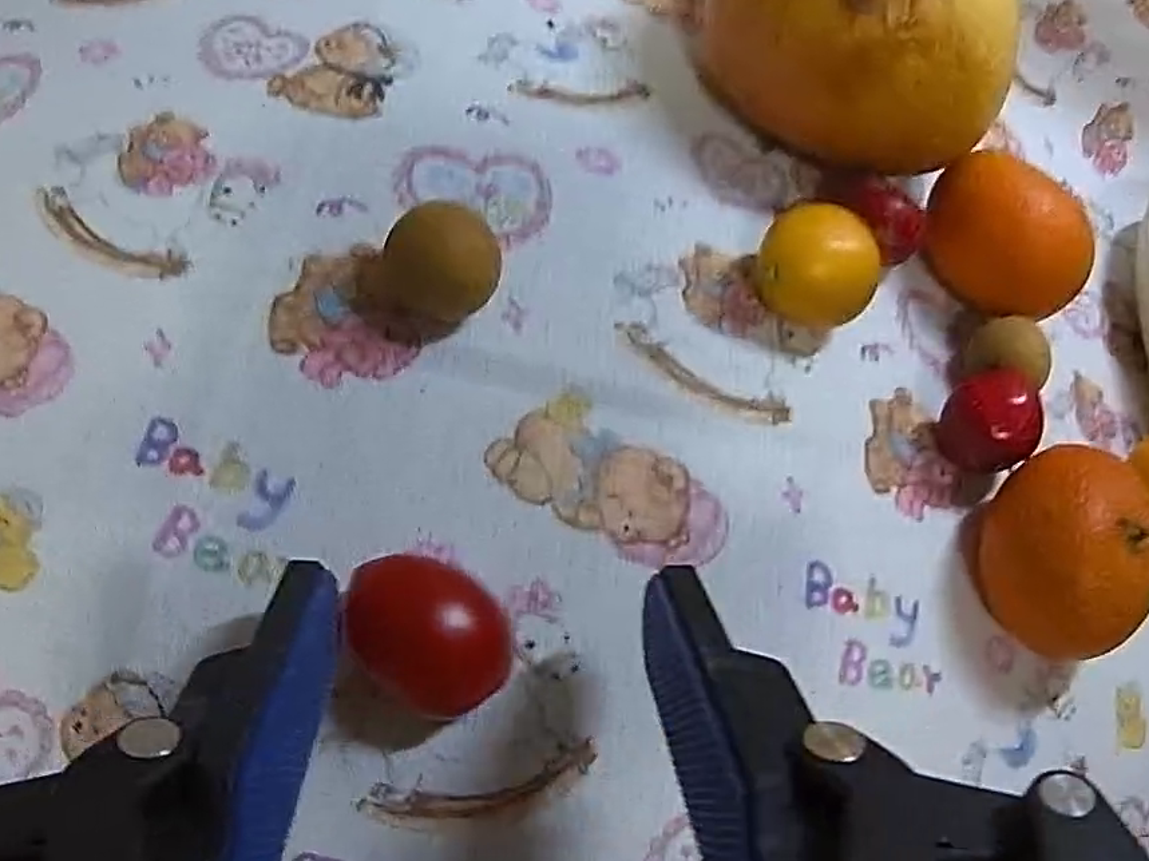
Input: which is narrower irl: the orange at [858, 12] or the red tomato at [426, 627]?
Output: red tomato
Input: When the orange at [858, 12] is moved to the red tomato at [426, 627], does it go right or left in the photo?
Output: left
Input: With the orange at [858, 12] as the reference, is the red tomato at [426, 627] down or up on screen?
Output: down
